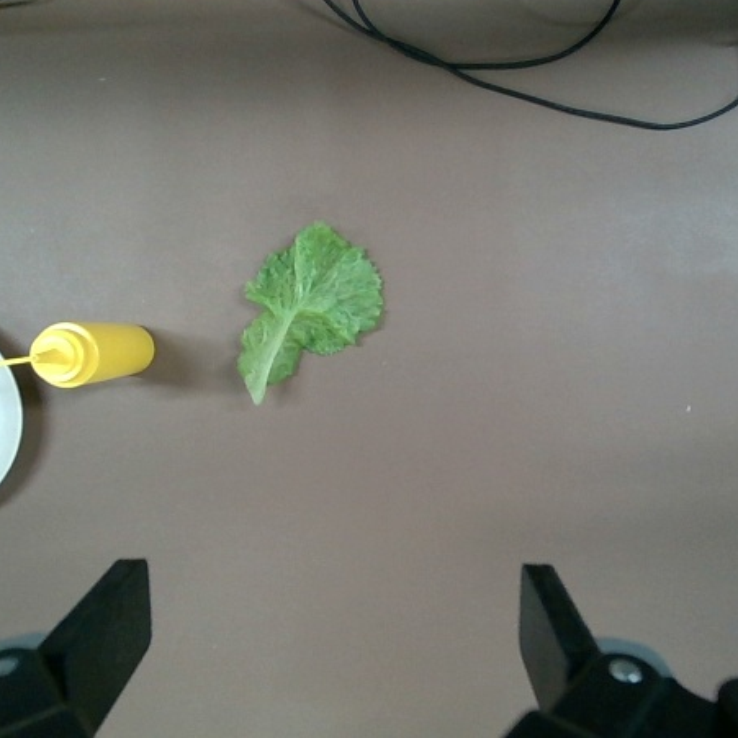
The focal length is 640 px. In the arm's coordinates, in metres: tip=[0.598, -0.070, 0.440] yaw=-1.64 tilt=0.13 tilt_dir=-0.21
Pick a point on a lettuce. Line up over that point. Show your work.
Lettuce: at (311, 310)
Spot straight below the gripper: (358, 416)
Offset right in the image ≈ -0.041 m
Offset up in the image ≈ 0.100 m
Image right, in the arm's axes = (cos(yaw), sin(yaw)) = (cos(-1.64), sin(-1.64)) = (-0.069, -0.998)
Image up, in the arm's axes = (-sin(yaw), cos(yaw)) = (0.998, -0.069)
Move = offset right × image right + offset up × image up = -0.041 × (-0.069, -0.998) + 0.100 × (0.998, -0.069) = (0.103, 0.034) m
Target = tip + move = (0.598, -0.070) + (0.103, 0.034) = (0.701, -0.036) m
Distance to move = √(0.103² + 0.034²) = 0.108 m
Lined up to begin with (within 0.02 m)? 0.108 ≥ 0.02, so no
